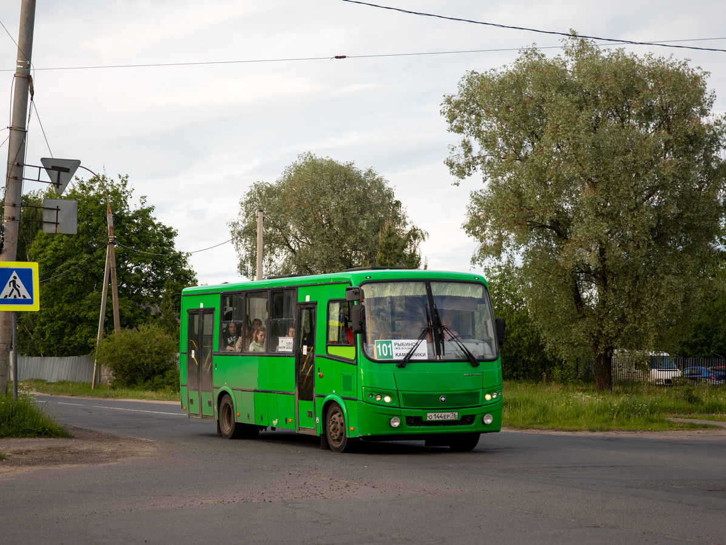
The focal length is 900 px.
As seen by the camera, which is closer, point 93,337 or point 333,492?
point 333,492

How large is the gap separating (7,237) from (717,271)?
5454 centimetres

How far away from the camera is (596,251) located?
34002mm

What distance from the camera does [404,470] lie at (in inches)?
460

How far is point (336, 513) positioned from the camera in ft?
27.0

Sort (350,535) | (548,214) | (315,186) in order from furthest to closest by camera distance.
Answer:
(315,186), (548,214), (350,535)

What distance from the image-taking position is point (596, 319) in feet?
118

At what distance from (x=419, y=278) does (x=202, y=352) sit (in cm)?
604

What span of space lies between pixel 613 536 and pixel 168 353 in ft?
125

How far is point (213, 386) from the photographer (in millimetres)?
17833

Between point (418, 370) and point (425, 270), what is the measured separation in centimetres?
157

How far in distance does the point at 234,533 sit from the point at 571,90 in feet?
102

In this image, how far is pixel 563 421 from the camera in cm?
2068

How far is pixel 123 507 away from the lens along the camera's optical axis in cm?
866

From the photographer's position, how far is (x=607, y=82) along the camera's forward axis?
1370 inches

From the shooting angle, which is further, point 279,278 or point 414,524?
point 279,278

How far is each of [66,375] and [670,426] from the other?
4452cm

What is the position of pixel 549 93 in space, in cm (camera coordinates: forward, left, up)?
(3525, -722, 695)

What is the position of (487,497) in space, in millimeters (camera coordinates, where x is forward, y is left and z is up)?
(9169, -1257, -2275)

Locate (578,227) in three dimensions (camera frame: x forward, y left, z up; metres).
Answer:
(33.64, -7.99, 1.67)

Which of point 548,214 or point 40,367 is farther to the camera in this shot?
point 40,367

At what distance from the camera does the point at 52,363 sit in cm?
5837

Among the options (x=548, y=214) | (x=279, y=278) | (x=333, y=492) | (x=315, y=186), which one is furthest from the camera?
(x=315, y=186)
